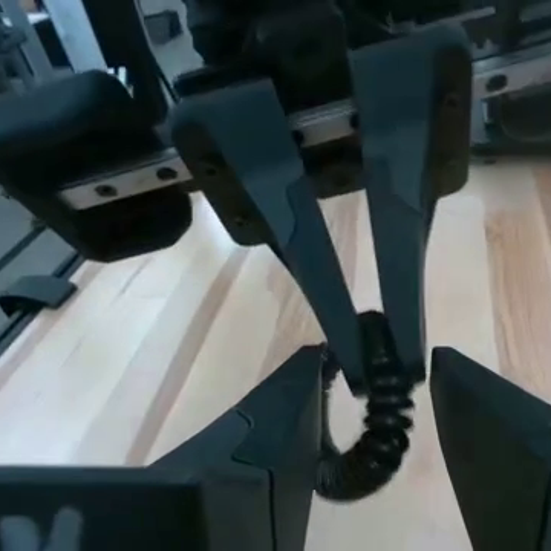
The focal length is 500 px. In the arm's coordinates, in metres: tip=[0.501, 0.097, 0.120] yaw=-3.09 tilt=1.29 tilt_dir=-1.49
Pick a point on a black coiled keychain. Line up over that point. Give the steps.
Black coiled keychain: at (380, 456)
Going straight down, the gripper lands at: (376, 363)
Offset right in the image ≈ -0.001 m
Offset up in the image ≈ -0.019 m
Image right, in the arm's axes = (cos(yaw), sin(yaw)) = (cos(-3.09), sin(-3.09)) = (-0.999, -0.052)
Image up, in the arm's axes = (-sin(yaw), cos(yaw)) = (0.052, -0.999)
Move = offset right × image right + offset up × image up = -0.001 × (-0.999, -0.052) + (-0.019) × (0.052, -0.999) = (0.000, 0.019) m
New position = tip + move = (0.501, 0.097) + (0.000, 0.019) = (0.501, 0.116) m
Length of the move = √(0.000² + 0.019²) = 0.019 m
Lined up before the move (within 0.02 m)? 0.019 < 0.02, so yes
